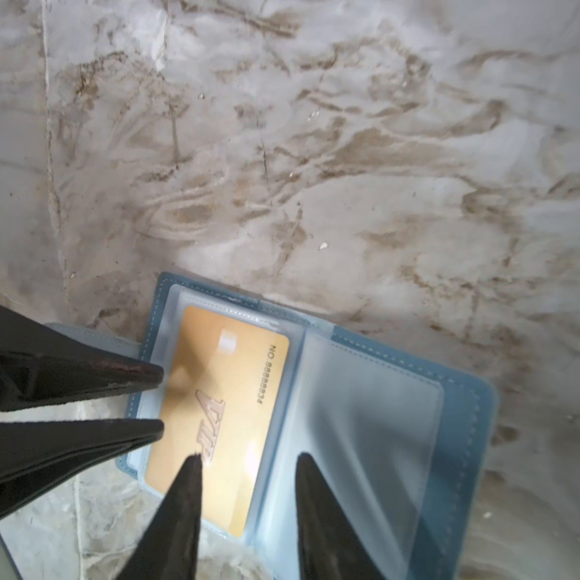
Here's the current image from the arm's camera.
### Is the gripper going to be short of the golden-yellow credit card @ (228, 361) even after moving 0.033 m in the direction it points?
yes

